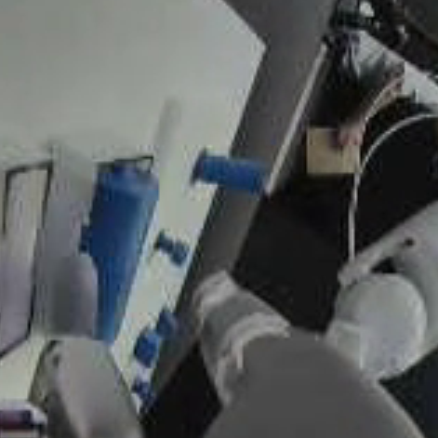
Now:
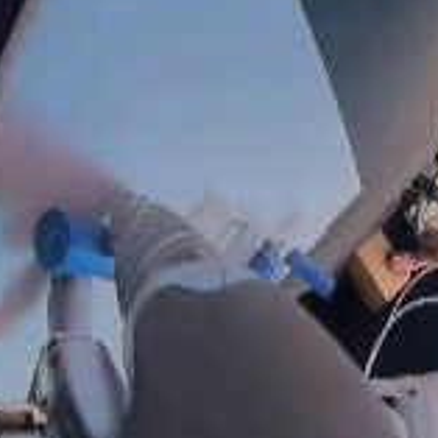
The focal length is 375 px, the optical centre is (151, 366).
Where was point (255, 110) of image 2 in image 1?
out of view
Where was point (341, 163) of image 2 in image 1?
[209, 14]
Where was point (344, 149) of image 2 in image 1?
out of view
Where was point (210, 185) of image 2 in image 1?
out of view
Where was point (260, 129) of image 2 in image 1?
out of view
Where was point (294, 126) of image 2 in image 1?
out of view
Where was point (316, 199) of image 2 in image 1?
[199, 78]
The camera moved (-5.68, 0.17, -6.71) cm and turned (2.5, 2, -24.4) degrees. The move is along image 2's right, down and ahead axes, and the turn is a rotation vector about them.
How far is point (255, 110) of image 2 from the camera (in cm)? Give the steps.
In image 1: out of view, so can't triangulate
Depth ≈ 12.9 cm
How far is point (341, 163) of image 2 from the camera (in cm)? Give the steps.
In image 1: (209, 14)
Lens distortion: too large to triangulate
Depth ≈ 24.1 cm
